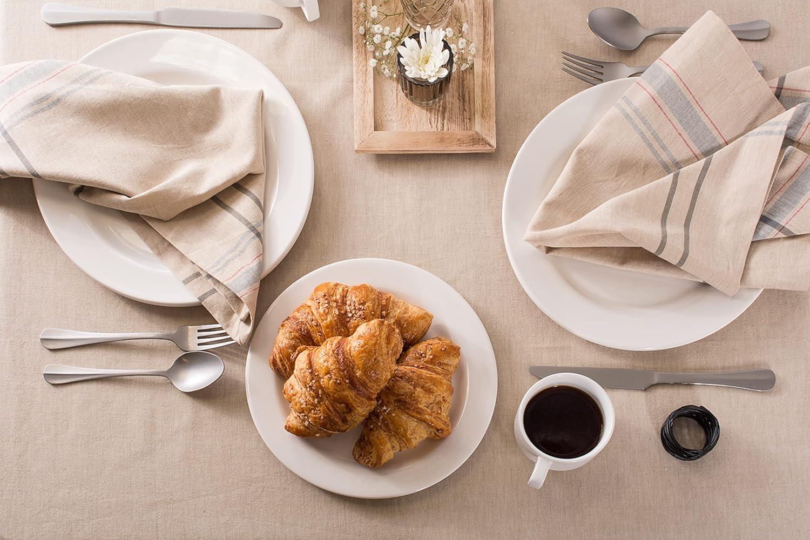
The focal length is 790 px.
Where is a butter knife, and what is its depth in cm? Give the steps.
Location: (665, 378)
Opposite edges: (529, 371), (774, 380)
Apparent size = sqrt((774 - 529)^2 + (380 - 371)^2) = 245 px
Physical size ≈ 23.2 cm
Depth = focal length * physical size / apparent size = 790 * 23.2 / 245 = 74.8 cm
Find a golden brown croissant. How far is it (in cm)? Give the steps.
Location: (343, 319)
Opposite edges: (276, 336), (427, 311)
Apparent size = sqrt((427 - 276)^2 + (336 - 311)^2) = 153 px
Physical size ≈ 13.4 cm
Depth = focal length * physical size / apparent size = 790 * 13.4 / 153 = 69.2 cm
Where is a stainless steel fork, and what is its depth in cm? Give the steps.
Location: (604, 69)
Opposite edges: (562, 67), (761, 72)
Apparent size = sqrt((761 - 562)^2 + (72 - 67)^2) = 199 px
Physical size ≈ 19.7 cm
Depth = focal length * physical size / apparent size = 790 * 19.7 / 199 = 78.2 cm
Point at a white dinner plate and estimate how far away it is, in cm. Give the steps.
Location: (109, 227)
Opposite edges: (97, 280), (262, 66)
Apparent size = sqrt((262 - 97)^2 + (280 - 66)^2) = 270 px
Physical size ≈ 25.5 cm
Depth = focal length * physical size / apparent size = 790 * 25.5 / 270 = 74.6 cm
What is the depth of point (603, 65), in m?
0.776
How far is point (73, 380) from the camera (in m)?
0.743
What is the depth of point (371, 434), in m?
0.690
